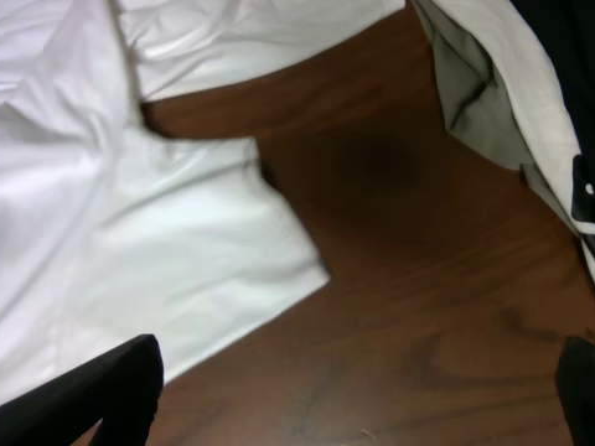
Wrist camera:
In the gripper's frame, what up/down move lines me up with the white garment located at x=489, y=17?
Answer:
8.6 cm up.
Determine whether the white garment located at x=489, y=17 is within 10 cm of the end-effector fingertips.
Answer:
No.
